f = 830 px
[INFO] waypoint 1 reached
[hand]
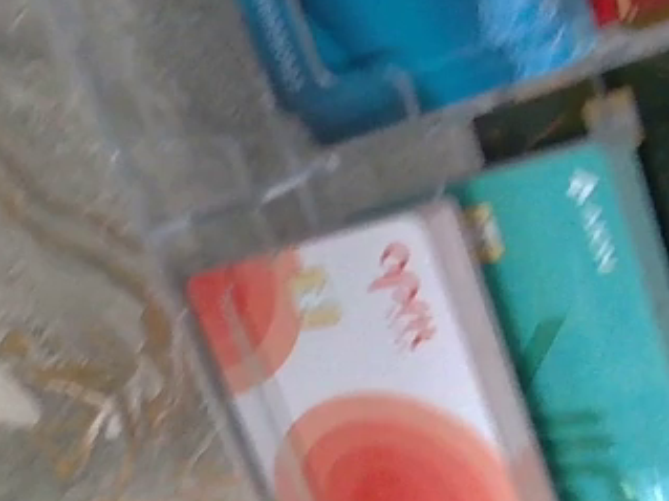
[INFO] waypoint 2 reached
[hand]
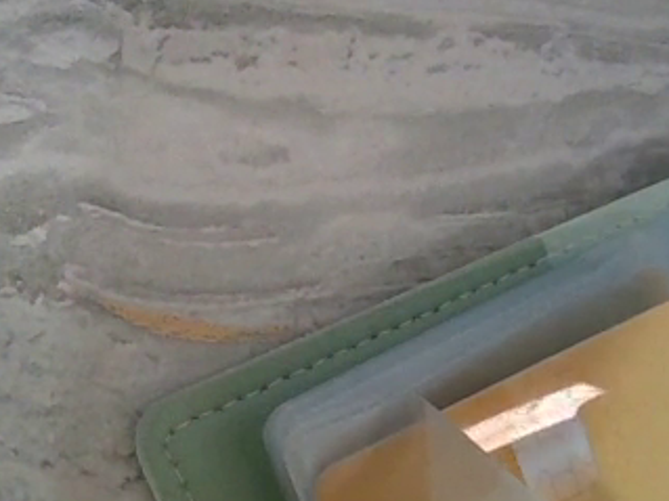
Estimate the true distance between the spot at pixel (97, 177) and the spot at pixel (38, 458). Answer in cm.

3.3

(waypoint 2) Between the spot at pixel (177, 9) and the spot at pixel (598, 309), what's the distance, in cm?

6.5

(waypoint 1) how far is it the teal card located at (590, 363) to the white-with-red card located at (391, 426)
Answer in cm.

3.9

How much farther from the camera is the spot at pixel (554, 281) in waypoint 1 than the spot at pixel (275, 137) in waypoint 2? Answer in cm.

5.2

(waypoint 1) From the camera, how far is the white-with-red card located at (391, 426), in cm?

15.8

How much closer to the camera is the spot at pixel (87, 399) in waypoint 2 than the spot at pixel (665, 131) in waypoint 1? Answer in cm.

6.7

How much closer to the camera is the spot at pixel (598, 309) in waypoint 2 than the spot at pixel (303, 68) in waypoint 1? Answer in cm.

5.0

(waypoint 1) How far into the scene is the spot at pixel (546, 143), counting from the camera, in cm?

15.8

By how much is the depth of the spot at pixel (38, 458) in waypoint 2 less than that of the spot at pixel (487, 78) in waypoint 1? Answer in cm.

6.3

